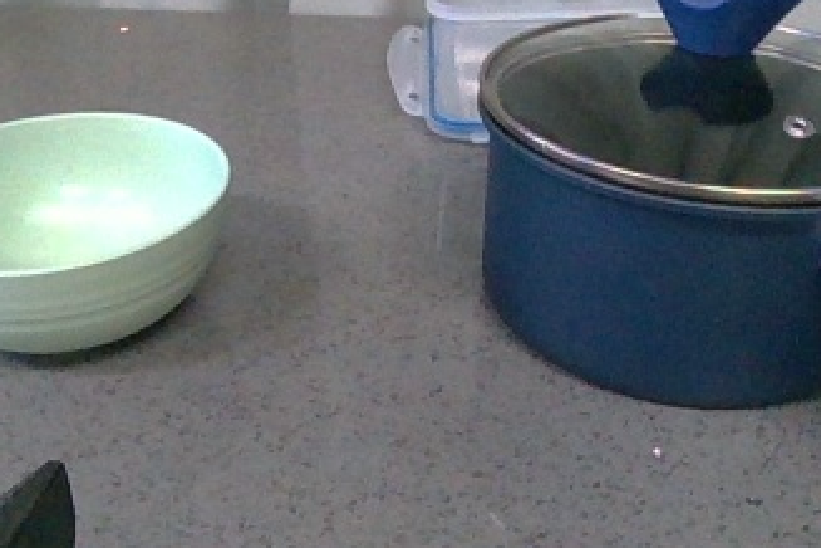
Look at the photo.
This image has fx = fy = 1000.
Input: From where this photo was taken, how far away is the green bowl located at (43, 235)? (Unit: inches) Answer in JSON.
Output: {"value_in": 17.3}
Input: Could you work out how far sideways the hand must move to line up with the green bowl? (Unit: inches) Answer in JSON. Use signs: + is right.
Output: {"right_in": -6.2}
